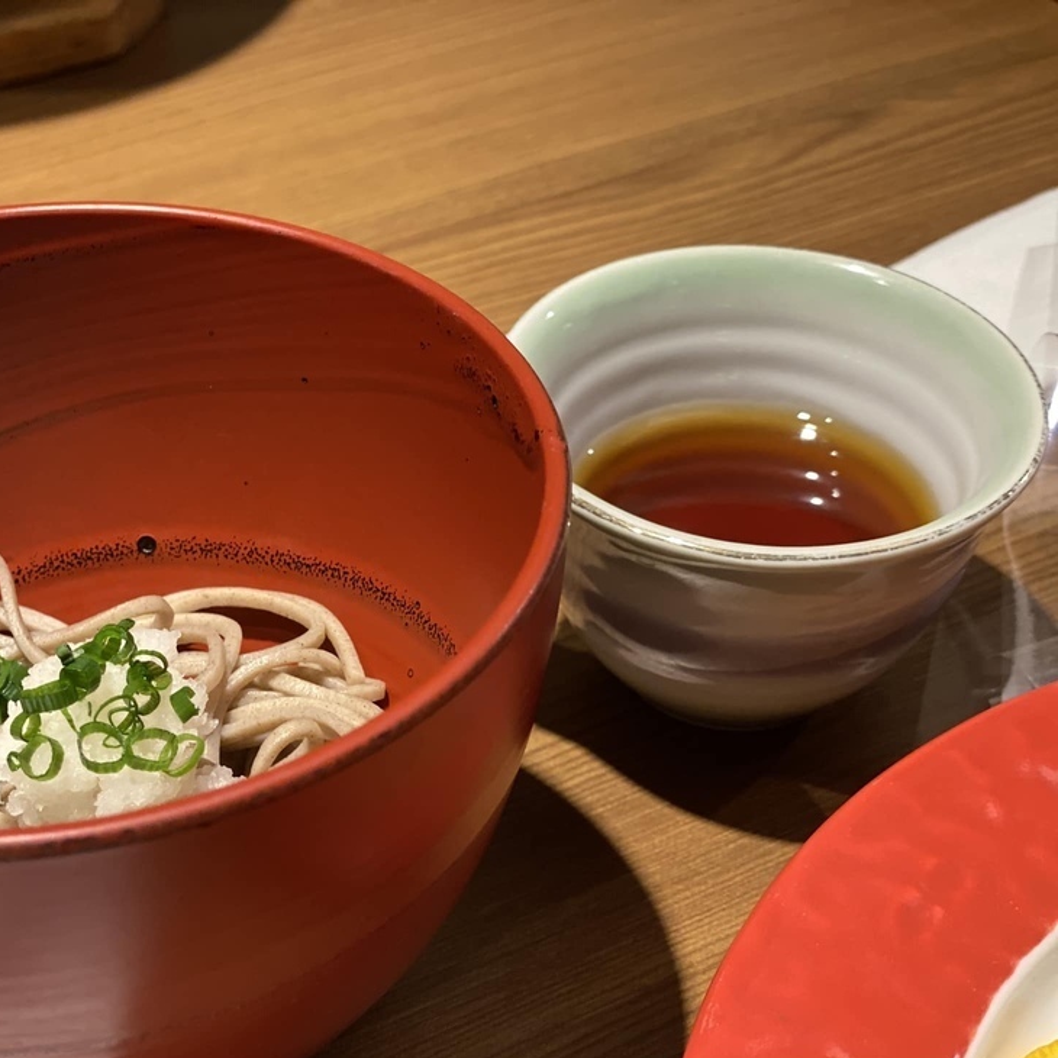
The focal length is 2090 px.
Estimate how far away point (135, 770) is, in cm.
28.1
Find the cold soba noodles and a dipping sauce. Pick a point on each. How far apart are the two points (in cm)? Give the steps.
Cold soba noodles: pixel (35, 707), depth ≈ 29.0 cm
Dipping sauce: pixel (755, 476), depth ≈ 35.2 cm
Offset across the image ≈ 11.8 cm
Depth offset = 35.2 - 29.0 = 6.2 cm
Straight-line distance = √(offset across the image² + depth offset²) = √(11.8² + 6.2²) = 13.3 cm
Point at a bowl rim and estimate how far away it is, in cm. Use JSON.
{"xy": [797, 555], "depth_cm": 29.3}
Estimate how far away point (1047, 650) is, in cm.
34.6
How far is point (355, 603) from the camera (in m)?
0.333
